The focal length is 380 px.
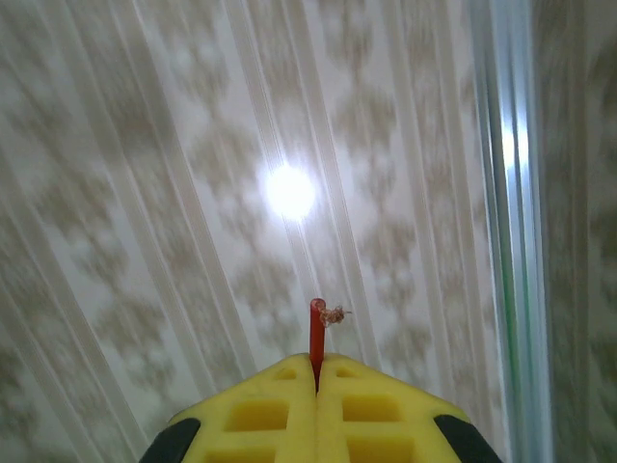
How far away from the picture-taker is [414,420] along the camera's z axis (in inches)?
2.48

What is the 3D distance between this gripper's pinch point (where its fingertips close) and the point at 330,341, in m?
0.354

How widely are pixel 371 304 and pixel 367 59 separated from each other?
0.854ft

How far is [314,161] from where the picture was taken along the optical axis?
376 mm

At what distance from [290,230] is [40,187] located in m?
0.229

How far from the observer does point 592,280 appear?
0.361 metres

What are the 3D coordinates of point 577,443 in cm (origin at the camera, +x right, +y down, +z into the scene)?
(32.4, 25.7, 45.3)

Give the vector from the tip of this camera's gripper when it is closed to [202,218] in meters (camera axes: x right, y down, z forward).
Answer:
(-0.107, -0.048, 0.274)

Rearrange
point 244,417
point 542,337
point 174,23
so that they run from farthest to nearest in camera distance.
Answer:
point 542,337
point 174,23
point 244,417

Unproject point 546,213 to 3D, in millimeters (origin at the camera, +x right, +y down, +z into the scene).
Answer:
(248, -19, 394)

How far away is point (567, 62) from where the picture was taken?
321mm

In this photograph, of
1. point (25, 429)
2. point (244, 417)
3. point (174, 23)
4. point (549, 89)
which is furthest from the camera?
point (25, 429)

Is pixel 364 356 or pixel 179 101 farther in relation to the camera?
pixel 364 356

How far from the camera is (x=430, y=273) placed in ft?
1.445

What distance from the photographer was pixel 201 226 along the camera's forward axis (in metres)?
0.368

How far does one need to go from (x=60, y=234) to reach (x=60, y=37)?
0.552ft

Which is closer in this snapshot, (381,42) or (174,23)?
(174,23)

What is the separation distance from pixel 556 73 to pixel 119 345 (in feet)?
1.617

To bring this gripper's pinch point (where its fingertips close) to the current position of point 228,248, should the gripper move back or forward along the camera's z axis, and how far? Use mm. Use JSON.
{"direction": "forward", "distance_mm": 287}

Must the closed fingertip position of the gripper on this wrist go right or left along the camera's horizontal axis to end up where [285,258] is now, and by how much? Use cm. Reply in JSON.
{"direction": "left", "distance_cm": 2.8}

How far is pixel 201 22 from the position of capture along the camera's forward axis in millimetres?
322

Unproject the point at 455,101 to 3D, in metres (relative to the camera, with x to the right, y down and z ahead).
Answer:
(0.151, -0.135, 0.391)

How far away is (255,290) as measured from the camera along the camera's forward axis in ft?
1.308

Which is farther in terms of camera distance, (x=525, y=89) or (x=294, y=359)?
(x=525, y=89)

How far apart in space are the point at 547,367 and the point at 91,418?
1.749 ft

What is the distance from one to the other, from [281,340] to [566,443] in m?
0.390

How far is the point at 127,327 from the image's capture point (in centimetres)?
37.9
